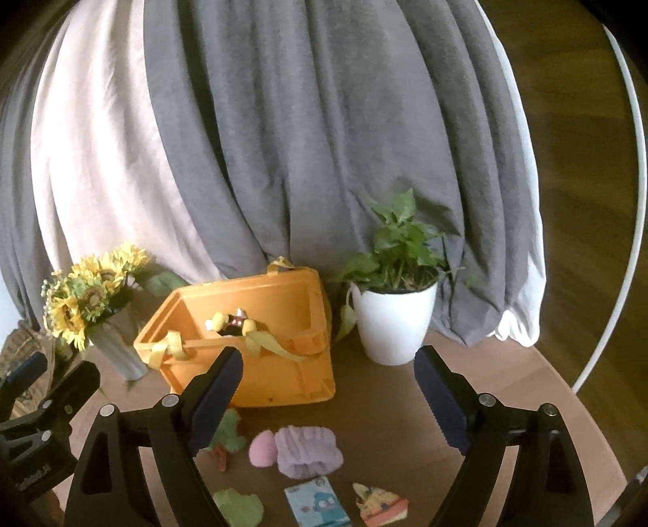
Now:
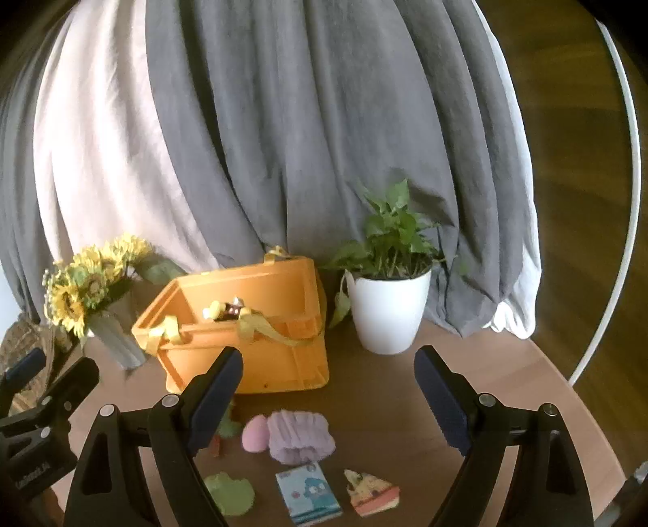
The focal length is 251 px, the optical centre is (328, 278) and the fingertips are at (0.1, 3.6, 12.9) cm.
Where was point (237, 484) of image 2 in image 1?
[246, 499]
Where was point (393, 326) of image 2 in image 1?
[399, 338]
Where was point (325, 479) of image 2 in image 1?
[334, 493]
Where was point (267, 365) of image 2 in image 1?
[273, 378]
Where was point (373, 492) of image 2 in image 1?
[382, 505]
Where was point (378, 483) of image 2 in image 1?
[386, 496]
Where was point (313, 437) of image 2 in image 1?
[321, 452]
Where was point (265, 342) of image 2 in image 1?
[271, 358]
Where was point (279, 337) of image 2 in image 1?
[285, 353]
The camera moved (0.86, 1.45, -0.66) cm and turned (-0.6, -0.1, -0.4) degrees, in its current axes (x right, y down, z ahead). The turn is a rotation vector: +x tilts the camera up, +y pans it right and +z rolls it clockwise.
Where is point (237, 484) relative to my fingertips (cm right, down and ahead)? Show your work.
Same point in image 1: (246, 499)
Lens distortion: too large to triangulate
Depth ≈ 19.4 cm
Right of the camera ≈ -10.1 cm
Down from the camera ≈ 22.9 cm
Offset = (right, down, depth) − fingertips = (-10.1, 22.9, 19.4) − (0.1, 3.6, 12.9) = (-10.2, 19.3, 6.5) cm
Between the fingers? no
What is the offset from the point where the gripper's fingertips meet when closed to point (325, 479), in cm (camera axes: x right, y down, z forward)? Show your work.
Same point in image 1: (334, 493)
Lens distortion: too large to triangulate
Depth ≈ 20.7 cm
Right of the camera ≈ -0.3 cm
Down from the camera ≈ 21.8 cm
Offset = (right, down, depth) − fingertips = (-0.3, 21.8, 20.7) − (0.1, 3.6, 12.9) = (-0.4, 18.2, 7.8) cm
Between the fingers? no
